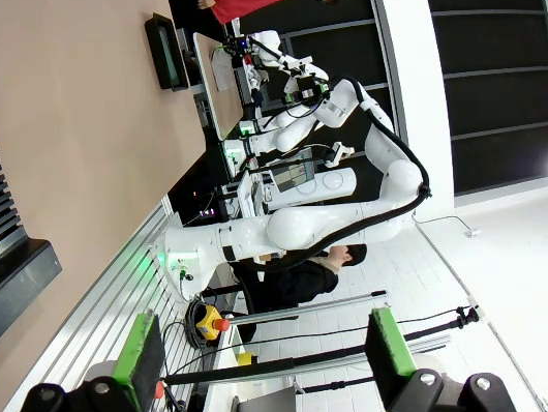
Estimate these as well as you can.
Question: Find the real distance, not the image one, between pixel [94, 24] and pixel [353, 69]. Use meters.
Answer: Approx. 4.408 m

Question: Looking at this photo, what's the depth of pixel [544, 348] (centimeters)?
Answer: Approx. 241.3 cm

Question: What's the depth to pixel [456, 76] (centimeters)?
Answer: Approx. 442.9 cm

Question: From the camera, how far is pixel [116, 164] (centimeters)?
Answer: Approx. 52.5 cm

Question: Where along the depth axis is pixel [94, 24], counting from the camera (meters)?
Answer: Approx. 0.500 m

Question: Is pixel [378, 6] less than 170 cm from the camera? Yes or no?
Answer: No

